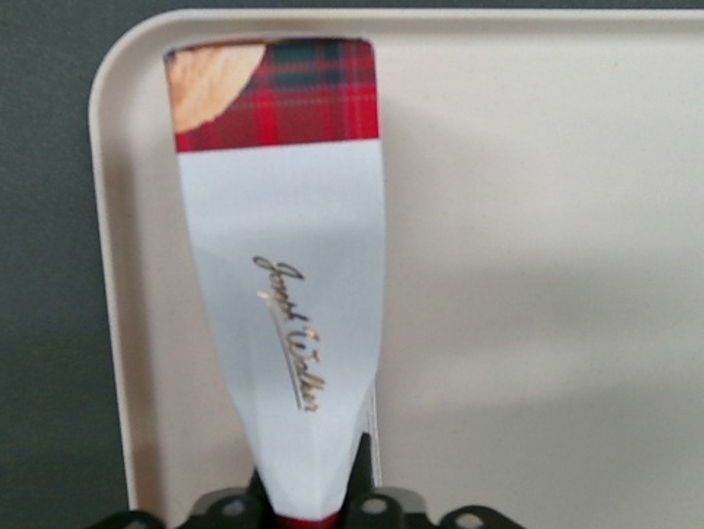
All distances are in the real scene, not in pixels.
point (297,152) to point (2,376) dist: 15.4 centimetres
Euclidean distance point (412,336) to point (700,325): 11.9 centimetres
point (2,376) camera range: 19.3 centimetres
point (519,345) camera range: 21.8 centimetres
point (412,336) z distance from camera: 21.2 centimetres
distance from camera to point (700,325): 22.7 centimetres
